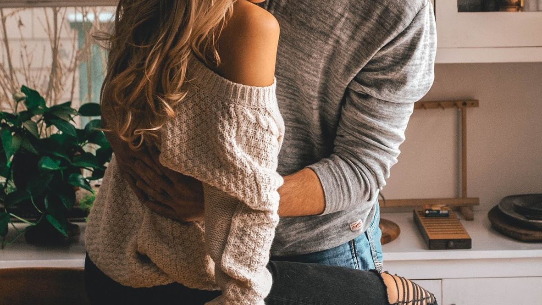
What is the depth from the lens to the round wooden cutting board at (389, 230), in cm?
214.1
